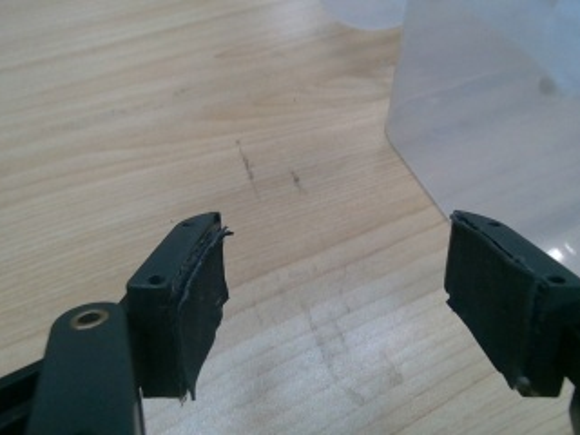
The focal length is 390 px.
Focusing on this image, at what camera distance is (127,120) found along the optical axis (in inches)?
9.06

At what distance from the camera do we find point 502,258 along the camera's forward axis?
7.9 cm

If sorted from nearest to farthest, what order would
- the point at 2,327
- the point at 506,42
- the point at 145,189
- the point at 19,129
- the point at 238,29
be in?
the point at 506,42, the point at 2,327, the point at 145,189, the point at 19,129, the point at 238,29

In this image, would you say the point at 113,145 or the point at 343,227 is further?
the point at 113,145

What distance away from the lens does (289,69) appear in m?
0.251

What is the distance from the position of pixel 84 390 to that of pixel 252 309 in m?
0.113

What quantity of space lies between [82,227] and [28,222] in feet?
0.093

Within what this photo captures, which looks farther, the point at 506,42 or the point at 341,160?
the point at 341,160

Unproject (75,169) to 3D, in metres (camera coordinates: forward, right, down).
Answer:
(0.211, -0.115, -0.026)

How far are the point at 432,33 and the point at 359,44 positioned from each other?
118 millimetres

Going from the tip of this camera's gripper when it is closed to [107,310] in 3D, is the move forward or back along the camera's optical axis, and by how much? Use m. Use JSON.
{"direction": "back", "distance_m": 0.044}

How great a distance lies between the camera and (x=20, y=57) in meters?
0.269

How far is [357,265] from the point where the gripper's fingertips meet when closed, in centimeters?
6.4

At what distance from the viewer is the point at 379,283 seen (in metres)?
0.168

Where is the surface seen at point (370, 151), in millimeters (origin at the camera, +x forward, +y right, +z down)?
(210, 43, -35)

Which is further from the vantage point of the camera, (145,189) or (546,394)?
(145,189)

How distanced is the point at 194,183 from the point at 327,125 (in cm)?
8.0

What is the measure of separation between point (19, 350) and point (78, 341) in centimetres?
12.7

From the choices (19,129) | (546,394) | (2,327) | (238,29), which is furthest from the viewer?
(238,29)

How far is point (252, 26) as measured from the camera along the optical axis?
28.0cm

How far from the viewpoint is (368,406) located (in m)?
0.142

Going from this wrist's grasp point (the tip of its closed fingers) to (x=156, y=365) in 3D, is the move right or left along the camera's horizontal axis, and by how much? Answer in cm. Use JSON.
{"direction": "left", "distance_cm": 3.6}

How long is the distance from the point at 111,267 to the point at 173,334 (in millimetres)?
122

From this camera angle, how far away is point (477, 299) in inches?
3.51

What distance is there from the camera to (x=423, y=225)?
18.3 centimetres

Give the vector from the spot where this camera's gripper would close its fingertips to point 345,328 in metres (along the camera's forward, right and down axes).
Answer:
(0.045, 0.011, 0.038)

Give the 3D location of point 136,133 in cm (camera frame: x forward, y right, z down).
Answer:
(22.4, -8.7, -4.8)
